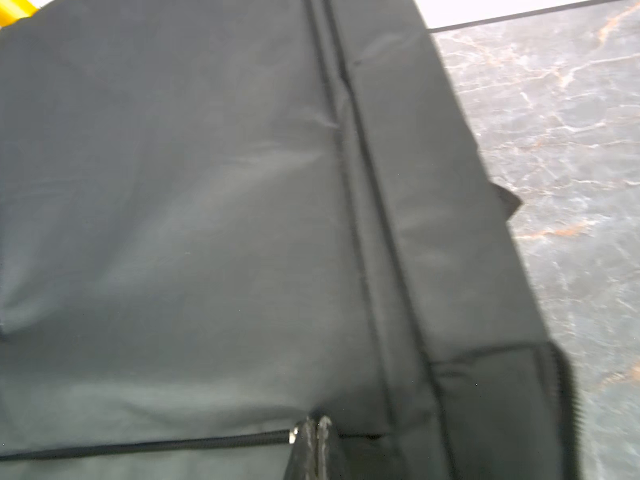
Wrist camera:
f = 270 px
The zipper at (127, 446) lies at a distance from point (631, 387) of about 29.5 cm.
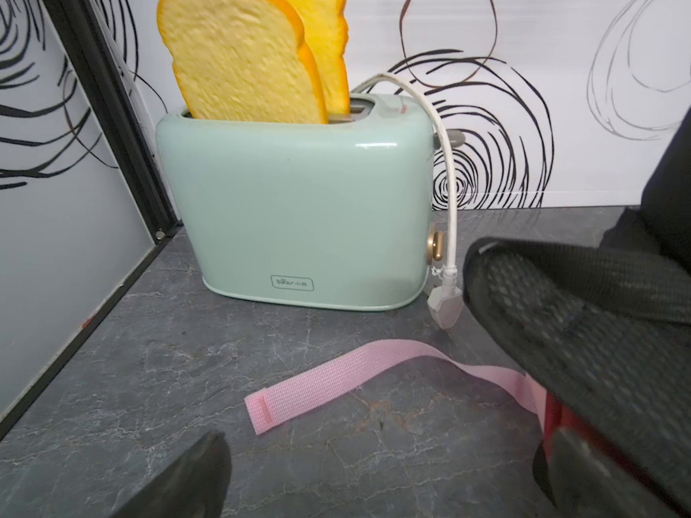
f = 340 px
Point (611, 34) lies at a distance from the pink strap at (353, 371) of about 49.0 cm.
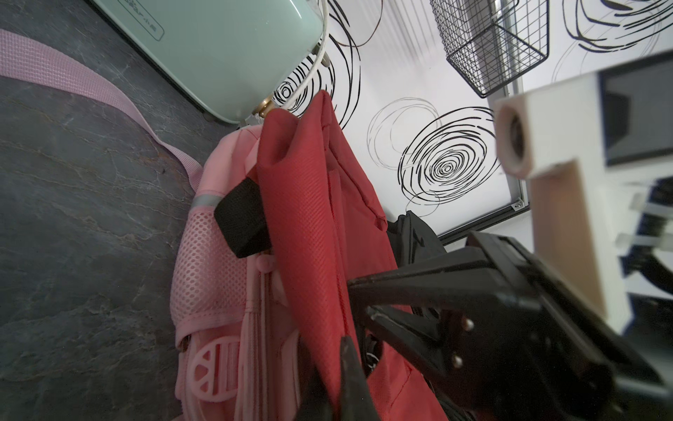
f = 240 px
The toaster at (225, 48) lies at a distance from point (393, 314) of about 26.9 cm.
